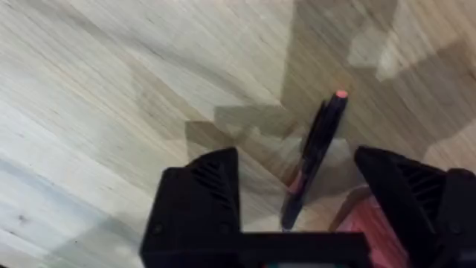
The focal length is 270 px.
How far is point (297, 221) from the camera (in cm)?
24.8
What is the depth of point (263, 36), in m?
0.17
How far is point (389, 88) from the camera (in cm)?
18.2
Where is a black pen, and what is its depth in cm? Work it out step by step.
Position in the image: (314, 152)
Opposite edges: (301, 156), (320, 164)
Span in the image = sqrt((320 - 301)^2 + (164 - 156)^2) = 21 px
Actual span: about 1.5 cm
Distance from the camera = focal length * actual span / span in the image = 270 * 1.5 / 21 = 19.3 cm
